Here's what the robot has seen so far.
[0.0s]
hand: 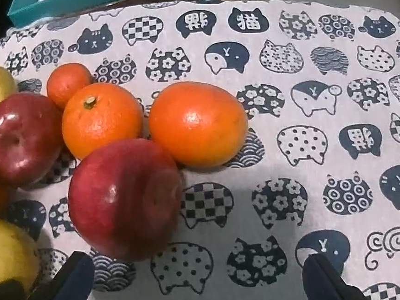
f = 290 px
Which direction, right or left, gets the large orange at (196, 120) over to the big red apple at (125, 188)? left
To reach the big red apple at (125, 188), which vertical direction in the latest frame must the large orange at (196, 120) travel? down
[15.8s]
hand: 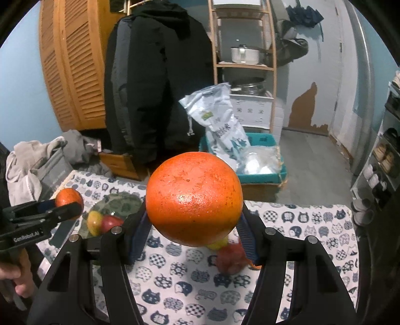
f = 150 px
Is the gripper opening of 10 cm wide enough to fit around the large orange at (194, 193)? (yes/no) yes
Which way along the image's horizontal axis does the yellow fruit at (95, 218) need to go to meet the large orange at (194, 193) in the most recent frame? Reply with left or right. right
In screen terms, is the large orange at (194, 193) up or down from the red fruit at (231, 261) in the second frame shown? up
